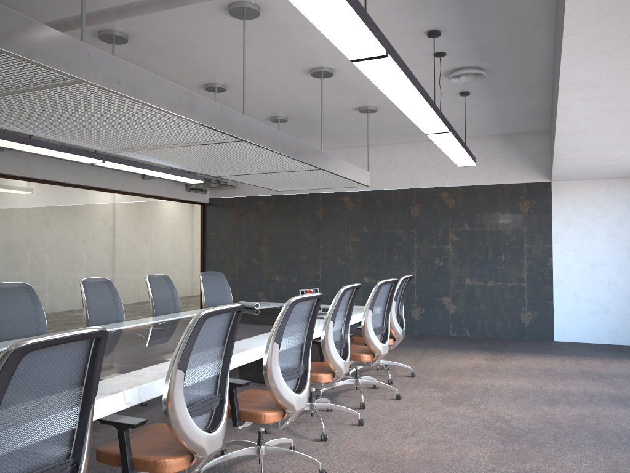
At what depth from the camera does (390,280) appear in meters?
5.08

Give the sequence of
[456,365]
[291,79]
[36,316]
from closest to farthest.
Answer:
[36,316] < [291,79] < [456,365]

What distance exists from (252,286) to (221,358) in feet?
26.1

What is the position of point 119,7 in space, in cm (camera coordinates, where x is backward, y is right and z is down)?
(-392, -140, -164)

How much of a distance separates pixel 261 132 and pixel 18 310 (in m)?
2.51

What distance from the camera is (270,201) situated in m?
10.7

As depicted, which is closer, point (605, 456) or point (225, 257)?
point (605, 456)

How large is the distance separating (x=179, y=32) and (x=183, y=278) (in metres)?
6.56

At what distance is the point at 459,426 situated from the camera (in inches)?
174

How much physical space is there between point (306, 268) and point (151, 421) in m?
5.99

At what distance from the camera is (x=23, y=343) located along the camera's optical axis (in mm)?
1613

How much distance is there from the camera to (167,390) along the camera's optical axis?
2463 mm

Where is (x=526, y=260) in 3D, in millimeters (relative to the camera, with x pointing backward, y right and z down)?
(-8848, 3437, 384)

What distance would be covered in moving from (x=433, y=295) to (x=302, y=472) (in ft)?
20.7

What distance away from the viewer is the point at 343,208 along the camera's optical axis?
10106mm

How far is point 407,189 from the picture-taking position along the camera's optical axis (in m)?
9.64

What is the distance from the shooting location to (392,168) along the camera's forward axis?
977 cm

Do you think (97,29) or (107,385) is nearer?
(107,385)

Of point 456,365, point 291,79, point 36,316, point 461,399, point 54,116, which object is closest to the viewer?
point 54,116

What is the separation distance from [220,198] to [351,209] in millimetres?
2843

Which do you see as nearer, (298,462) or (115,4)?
(298,462)

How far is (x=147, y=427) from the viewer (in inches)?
117

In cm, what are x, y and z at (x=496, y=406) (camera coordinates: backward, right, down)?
(-501, 167, 155)
